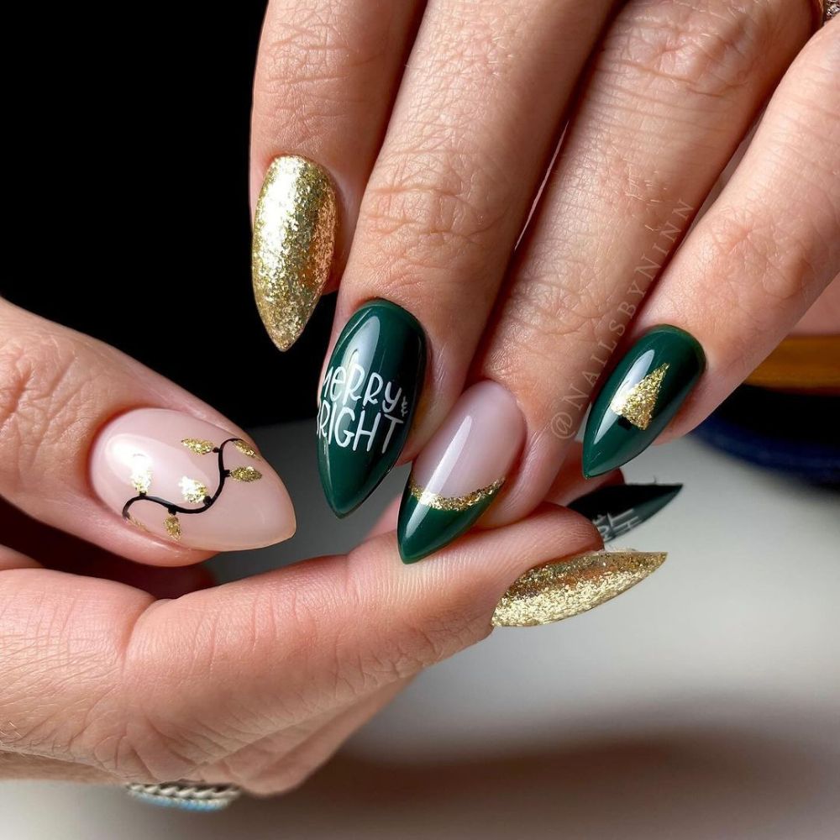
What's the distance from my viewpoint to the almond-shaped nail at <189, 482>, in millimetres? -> Roughly 143 millimetres from the viewpoint.
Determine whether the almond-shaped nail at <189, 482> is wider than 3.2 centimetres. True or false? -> false
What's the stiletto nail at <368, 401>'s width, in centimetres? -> roughly 1.0 centimetres
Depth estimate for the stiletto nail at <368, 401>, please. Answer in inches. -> It's about 5.4 inches away.
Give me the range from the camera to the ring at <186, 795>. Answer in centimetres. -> Close to 18.3 centimetres.
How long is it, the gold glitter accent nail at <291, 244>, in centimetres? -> around 2.0 centimetres
